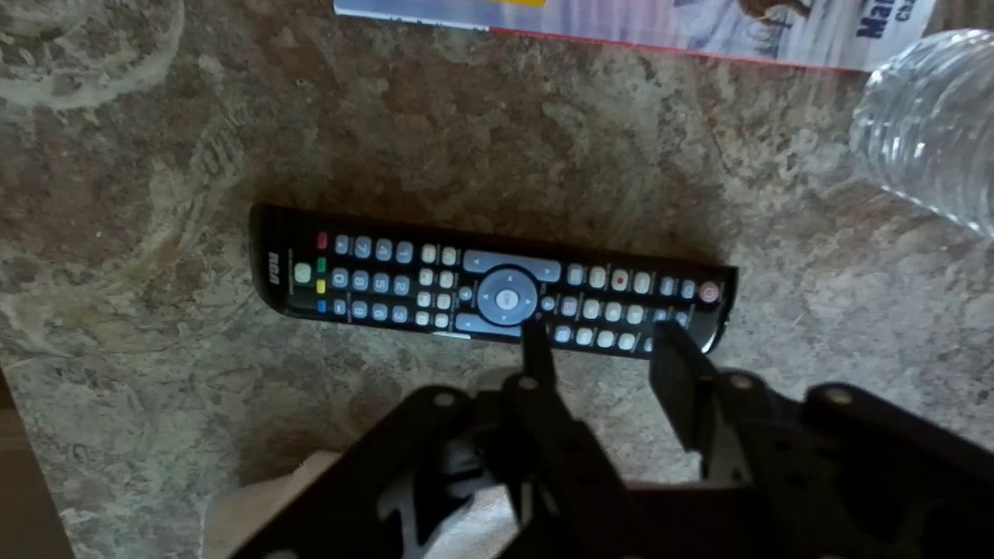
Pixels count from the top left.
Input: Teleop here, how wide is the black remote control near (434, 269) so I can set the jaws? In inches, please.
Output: ~1.8 inches
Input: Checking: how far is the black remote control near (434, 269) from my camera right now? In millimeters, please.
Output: ~233 millimeters
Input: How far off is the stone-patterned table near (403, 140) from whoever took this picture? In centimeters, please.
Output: ~23.8 centimeters
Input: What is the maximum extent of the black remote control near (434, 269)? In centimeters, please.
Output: ~20.1 centimeters
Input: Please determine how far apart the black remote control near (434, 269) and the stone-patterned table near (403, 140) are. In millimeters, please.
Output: ~56 millimeters
